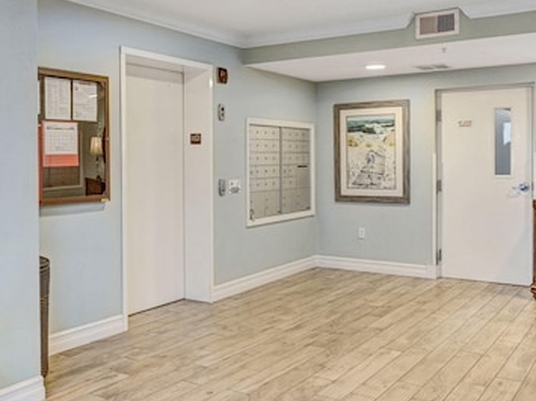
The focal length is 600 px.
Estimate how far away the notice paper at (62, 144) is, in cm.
376.0
